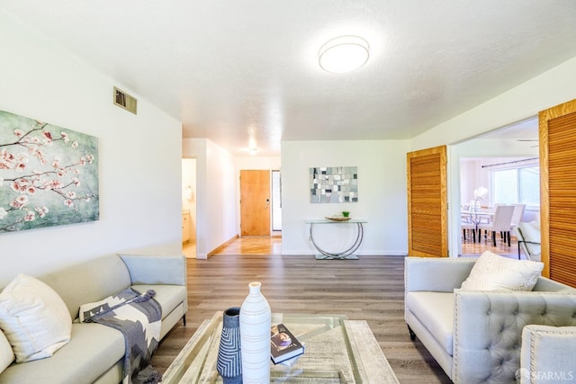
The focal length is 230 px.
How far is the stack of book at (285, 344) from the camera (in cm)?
131.1
